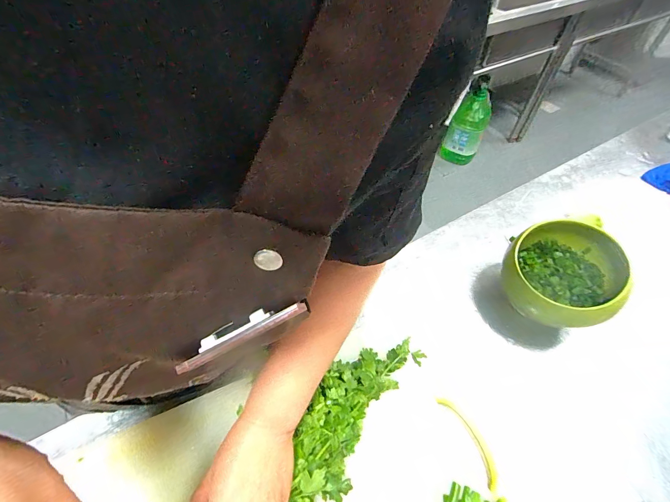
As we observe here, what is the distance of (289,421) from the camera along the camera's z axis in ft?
1.044

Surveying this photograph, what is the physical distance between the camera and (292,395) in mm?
311

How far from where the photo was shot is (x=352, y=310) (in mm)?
301

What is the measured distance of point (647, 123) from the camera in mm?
881

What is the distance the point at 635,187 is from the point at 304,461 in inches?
31.53

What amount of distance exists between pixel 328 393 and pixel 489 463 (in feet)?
0.634

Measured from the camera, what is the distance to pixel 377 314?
22.04 inches

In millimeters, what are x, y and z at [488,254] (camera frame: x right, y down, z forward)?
(251, 5, 547)

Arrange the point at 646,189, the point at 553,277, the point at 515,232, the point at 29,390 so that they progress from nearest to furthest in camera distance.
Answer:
the point at 29,390 → the point at 553,277 → the point at 515,232 → the point at 646,189

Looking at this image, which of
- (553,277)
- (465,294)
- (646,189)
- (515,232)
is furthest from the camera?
(646,189)

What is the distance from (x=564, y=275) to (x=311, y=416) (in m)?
0.368

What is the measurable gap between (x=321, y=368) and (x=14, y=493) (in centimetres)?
21.0

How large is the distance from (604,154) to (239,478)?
88.6 centimetres

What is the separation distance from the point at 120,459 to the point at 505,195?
27.27 inches

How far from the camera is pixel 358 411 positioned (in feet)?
1.193

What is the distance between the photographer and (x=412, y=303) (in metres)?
0.541

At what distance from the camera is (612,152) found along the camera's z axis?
2.322 feet

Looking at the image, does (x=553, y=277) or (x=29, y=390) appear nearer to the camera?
(x=29, y=390)

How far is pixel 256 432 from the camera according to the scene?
0.305 m

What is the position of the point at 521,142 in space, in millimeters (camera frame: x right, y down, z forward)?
(1087, -634, 1946)

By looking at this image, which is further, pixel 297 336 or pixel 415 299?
pixel 415 299

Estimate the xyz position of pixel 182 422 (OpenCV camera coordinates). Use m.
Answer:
(-0.176, 0.199, 0.387)

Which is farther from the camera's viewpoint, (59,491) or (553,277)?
(553,277)
